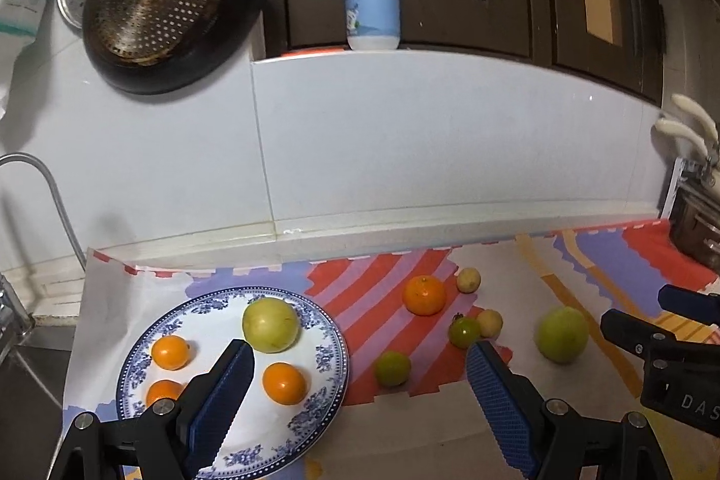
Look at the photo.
(1) Scanning upward from the bottom edge of the image, which of the strainer @ (158, 28) or the orange fruit @ (424, 292) do you hit last?
Solution: the strainer
(2) In top-left-origin pixel coordinates, is the y of the strainer @ (158, 28) minus the y of the orange fruit @ (424, 292) positive or negative?
Solution: negative
(3) A hand sweeping in sideways from the left side of the frame would come level with which one first, the orange fruit @ (424, 292) or the strainer @ (158, 28)?
Solution: the strainer
(4) If the two objects switched spots, which would shift right in the camera's view, the strainer @ (158, 28) or the orange fruit @ (424, 292)?
Solution: the strainer
